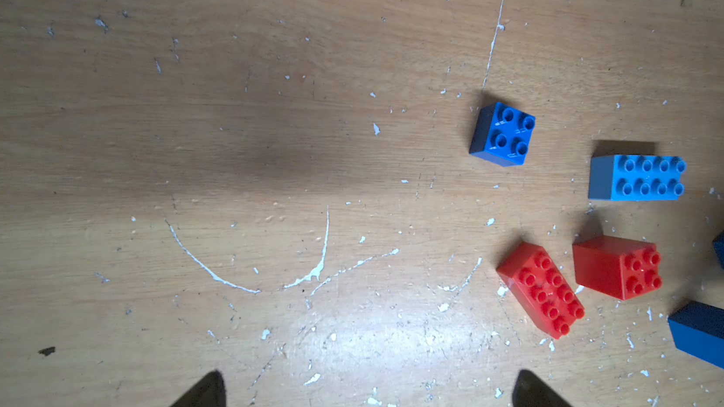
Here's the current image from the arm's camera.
Holding the camera still, in which sideways direction must the red block at column 529, row 272 be moved to be centred in the image?
=> left
Moving the red block at column 529, row 272 toward the dark blue square lego brick at column 499, row 144: up or down, as seen in the picture?
=> up
Is the width of the dark blue square lego brick at column 499, row 144 small enough for fingers that open to 2.4 cm?
=> no
